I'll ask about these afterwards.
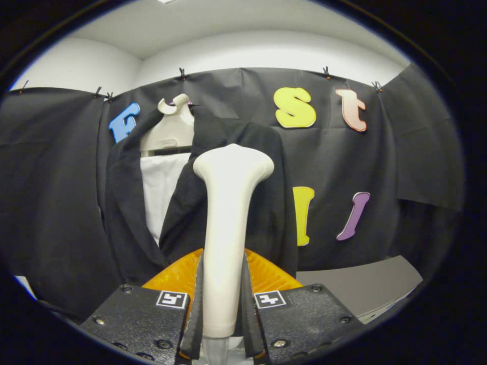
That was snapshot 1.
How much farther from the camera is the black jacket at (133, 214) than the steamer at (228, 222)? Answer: Just about 12.2 centimeters.
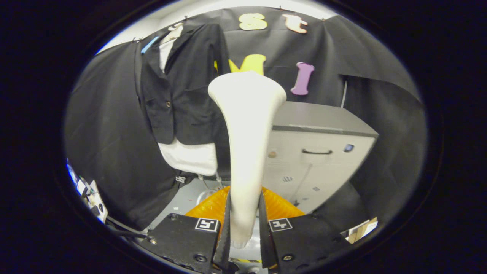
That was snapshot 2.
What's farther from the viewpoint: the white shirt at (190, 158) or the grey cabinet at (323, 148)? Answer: the white shirt
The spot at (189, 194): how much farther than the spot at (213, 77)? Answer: Close to 89.5 centimeters.
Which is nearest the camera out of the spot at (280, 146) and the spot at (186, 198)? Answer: It's the spot at (280, 146).
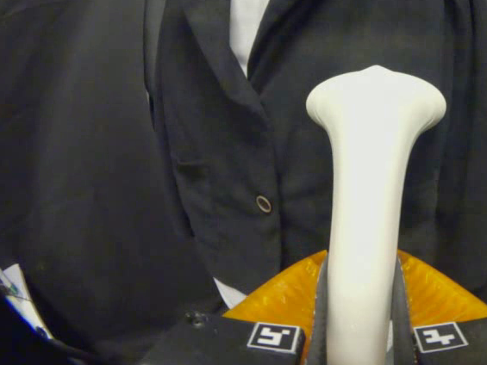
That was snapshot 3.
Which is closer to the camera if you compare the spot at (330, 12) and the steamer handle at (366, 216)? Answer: The closer one is the steamer handle at (366, 216).
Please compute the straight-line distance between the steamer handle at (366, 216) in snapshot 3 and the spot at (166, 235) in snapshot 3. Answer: Straight line: 112.6 centimeters.
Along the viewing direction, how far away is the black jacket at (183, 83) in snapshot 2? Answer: It's roughly 35.1 centimeters from the lens.
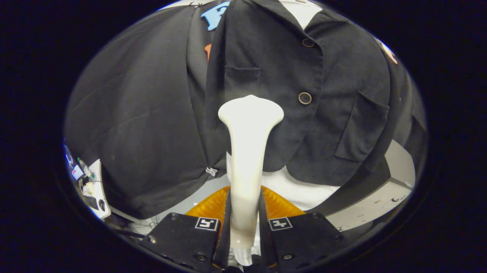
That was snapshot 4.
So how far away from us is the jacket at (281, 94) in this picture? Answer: Estimated at 19.4 centimeters.
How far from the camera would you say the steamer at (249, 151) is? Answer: The camera is 13.1 centimeters from the steamer at (249, 151).
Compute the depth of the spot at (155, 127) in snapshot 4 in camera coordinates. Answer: 64.1 centimeters, roughly.
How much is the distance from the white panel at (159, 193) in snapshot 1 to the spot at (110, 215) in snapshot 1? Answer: About 15.1 centimeters.
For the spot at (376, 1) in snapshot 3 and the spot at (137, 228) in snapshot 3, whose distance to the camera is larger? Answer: Probably the spot at (137, 228) in snapshot 3.
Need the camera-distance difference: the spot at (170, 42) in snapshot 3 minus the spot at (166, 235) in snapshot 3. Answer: Depth difference is -82.0 centimeters.
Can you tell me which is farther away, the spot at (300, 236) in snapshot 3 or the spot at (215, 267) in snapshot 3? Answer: The spot at (215, 267) in snapshot 3 is further away.
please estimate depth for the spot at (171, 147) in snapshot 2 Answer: The depth is 48.1 centimeters.
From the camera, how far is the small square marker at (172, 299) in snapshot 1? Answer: Approximately 5.3 centimeters.
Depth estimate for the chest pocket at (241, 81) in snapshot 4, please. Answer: Looks like 21.5 centimeters.
